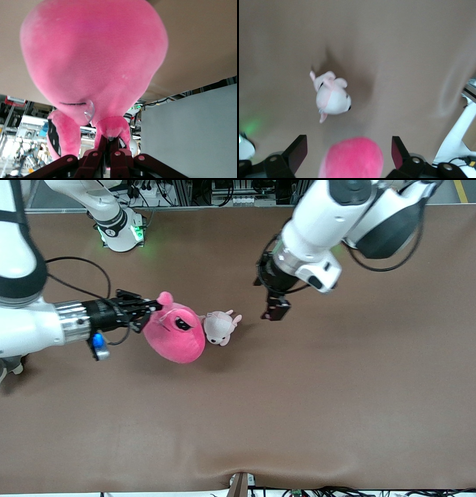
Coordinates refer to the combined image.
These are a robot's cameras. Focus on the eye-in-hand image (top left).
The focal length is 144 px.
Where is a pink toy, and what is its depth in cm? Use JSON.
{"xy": [92, 55], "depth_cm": 14.9}
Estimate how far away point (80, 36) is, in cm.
14.2
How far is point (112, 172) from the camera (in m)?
0.09
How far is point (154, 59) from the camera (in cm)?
15.7
